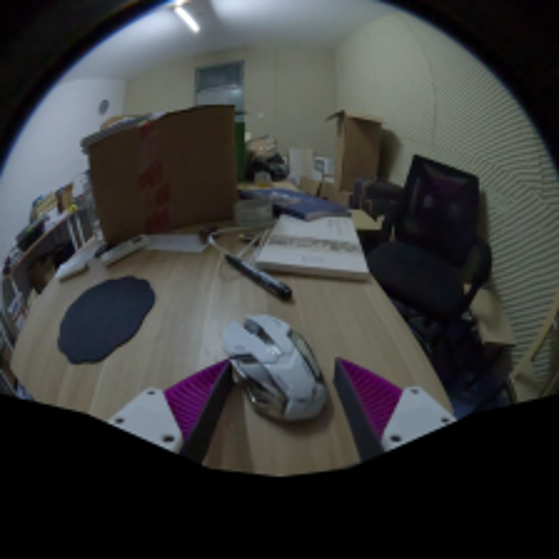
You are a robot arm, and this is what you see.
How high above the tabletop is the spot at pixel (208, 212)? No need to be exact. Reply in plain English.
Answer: Relative to the tabletop, the height of the spot at pixel (208, 212) is 3 cm.
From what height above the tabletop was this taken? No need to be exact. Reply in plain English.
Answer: The camera is 19 cm above the tabletop.
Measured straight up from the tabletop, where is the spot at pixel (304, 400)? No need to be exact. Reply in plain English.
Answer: Measured up from the tabletop, the spot at pixel (304, 400) is at 3 cm.
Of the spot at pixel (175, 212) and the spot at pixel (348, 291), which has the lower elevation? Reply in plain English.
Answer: The one that's lower is the spot at pixel (348, 291).
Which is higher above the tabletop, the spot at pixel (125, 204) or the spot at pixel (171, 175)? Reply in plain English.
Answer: The one that's higher is the spot at pixel (171, 175).
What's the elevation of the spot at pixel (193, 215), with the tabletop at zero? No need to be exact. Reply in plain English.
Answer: Relative to the tabletop, the height of the spot at pixel (193, 215) is 3 cm.
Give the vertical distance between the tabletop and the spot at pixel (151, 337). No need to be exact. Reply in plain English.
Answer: Measured up from the tabletop, the spot at pixel (151, 337) is at 0 cm.
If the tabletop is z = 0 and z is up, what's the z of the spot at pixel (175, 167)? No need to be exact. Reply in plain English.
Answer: Relative to the tabletop, the height of the spot at pixel (175, 167) is 16 cm.
